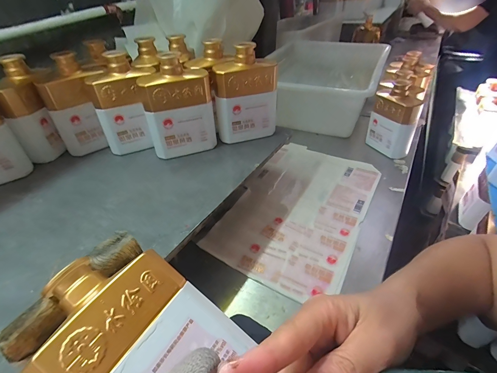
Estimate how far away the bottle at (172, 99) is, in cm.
47.8
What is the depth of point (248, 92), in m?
0.484
